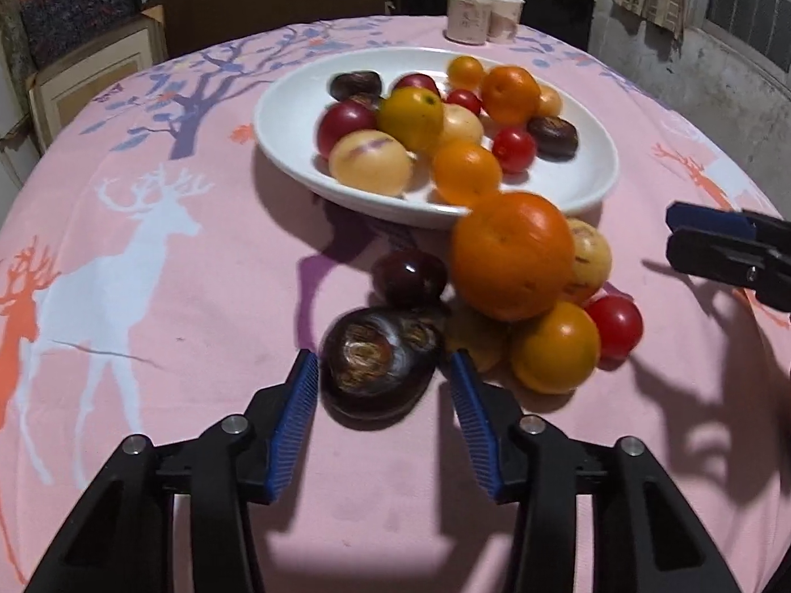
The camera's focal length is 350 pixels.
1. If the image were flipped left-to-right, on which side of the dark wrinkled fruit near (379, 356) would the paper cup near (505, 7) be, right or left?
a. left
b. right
a
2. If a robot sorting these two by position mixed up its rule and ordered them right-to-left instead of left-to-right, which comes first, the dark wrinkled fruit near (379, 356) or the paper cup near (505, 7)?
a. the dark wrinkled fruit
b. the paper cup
b
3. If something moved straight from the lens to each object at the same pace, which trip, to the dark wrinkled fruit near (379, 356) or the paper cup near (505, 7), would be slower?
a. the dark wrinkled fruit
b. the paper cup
b
